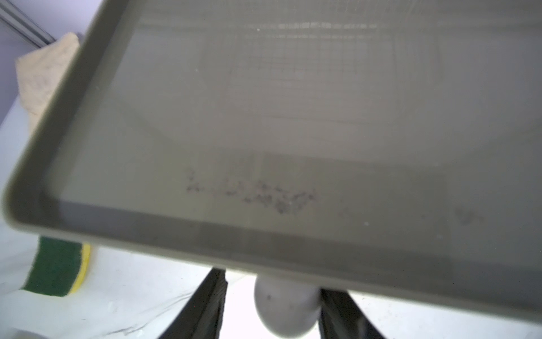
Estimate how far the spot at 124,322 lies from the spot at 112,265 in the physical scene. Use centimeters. 7.0
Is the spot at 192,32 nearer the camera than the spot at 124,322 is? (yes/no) Yes
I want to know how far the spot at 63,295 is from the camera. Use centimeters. 24.7
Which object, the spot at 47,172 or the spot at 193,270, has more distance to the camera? spot at 193,270
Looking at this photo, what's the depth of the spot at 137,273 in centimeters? 26.1
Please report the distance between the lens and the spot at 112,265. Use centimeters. 26.7
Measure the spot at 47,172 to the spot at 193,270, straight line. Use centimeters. 22.5
